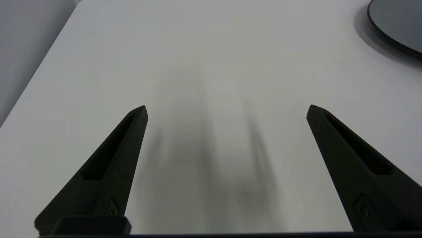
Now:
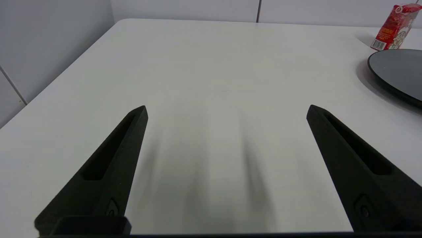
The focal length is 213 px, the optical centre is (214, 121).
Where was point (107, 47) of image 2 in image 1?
[72, 41]
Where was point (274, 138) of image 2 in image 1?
[269, 127]
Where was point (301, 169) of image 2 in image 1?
[300, 160]
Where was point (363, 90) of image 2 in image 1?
[363, 48]
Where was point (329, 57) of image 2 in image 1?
[322, 10]
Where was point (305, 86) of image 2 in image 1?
[297, 54]
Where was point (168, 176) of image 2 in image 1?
[162, 192]
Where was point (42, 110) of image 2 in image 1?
[16, 134]
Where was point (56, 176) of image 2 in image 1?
hidden
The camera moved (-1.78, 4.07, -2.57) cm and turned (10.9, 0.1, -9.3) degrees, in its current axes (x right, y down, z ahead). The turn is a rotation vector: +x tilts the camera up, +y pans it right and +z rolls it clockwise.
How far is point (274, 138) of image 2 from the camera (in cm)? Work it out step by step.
In image 1: (269, 127)
Lens distortion: small
With the camera's turn undone = (269, 127) rotated by (-10.9, -0.1, 9.3) degrees = (265, 177)
Shift in y = 177 − 138 = 39 px
Pixels from centre = 177 − 121 = 56 px
Depth = (focal length × move down − pixels from centre × move ahead) / shift = (213 × 4.07 − 56 × (-2.57)) / 39 = (866.91 − (-143.92)) / 39 = 1010.83 / 39 = 25.9 cm
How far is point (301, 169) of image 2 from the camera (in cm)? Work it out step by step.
In image 1: (300, 160)
Lens distortion: small
With the camera's turn undone = (300, 160) rotated by (-10.9, -0.1, 9.3) degrees = (294, 218)
Shift in y = 218 − 169 = 49 px
Pixels from centre = 218 − 121 = 97 px
Depth = (focal length × move down − pixels from centre × move ahead) / shift = (213 × 4.07 − 97 × (-2.57)) / 49 = (866.91 − (-249.29)) / 49 = 1116.2 / 49 = 22.8 cm
